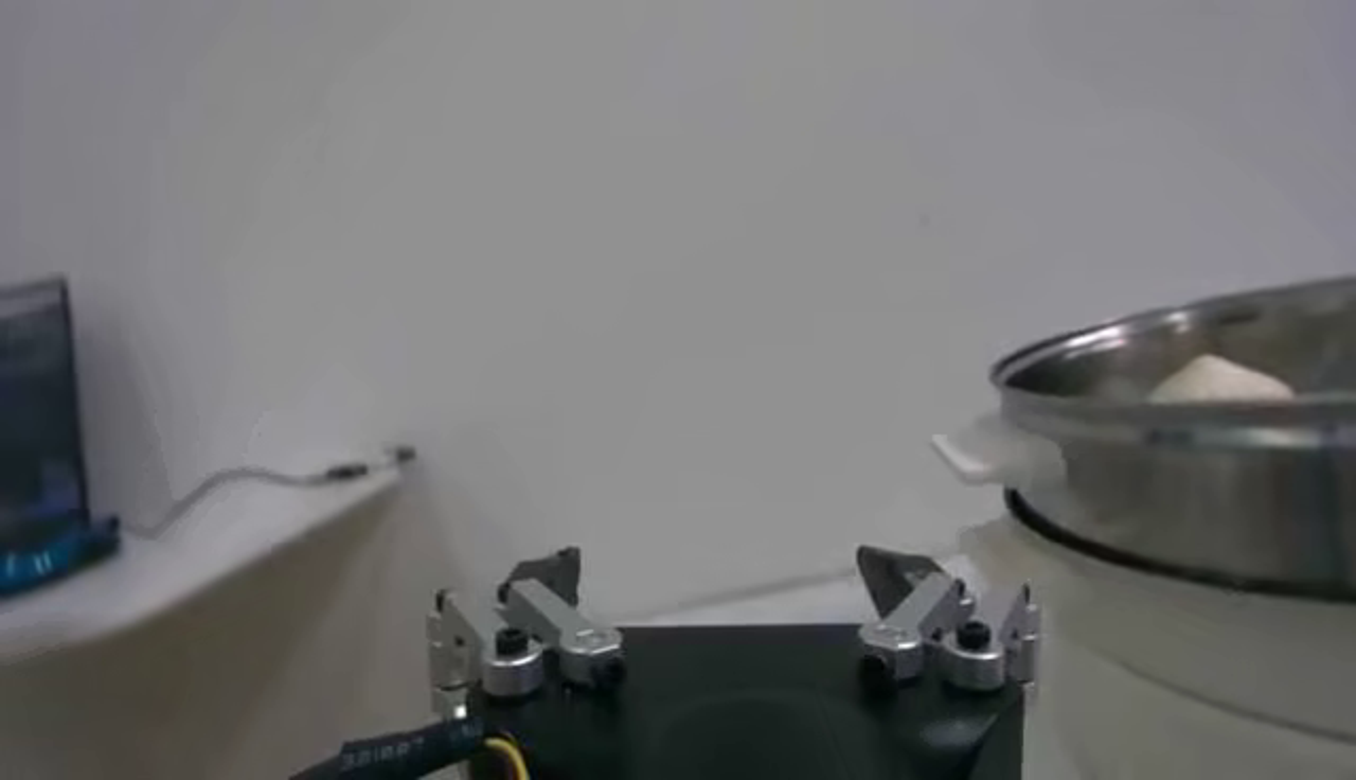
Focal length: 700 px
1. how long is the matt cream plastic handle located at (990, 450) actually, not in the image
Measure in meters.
I make the matt cream plastic handle located at (990, 450) about 0.058 meters.
